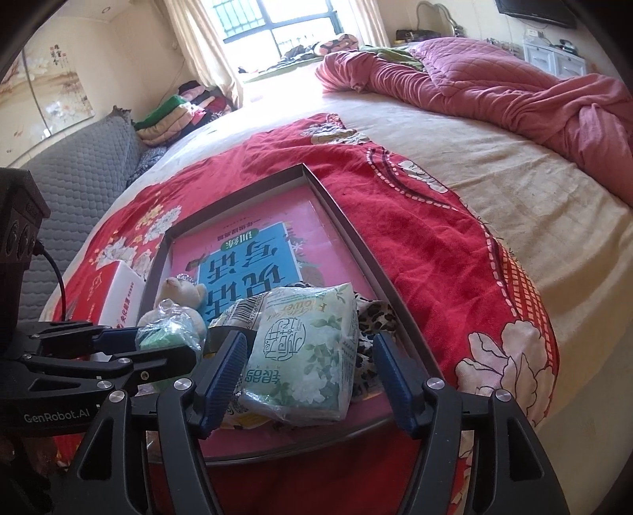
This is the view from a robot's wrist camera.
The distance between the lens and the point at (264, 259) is 24.1cm.
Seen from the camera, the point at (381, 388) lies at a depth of 13.0cm.
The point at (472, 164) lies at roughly 25.1cm from the camera.
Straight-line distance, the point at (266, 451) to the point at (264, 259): 17.4cm.
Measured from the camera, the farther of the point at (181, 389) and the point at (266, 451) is the point at (266, 451).
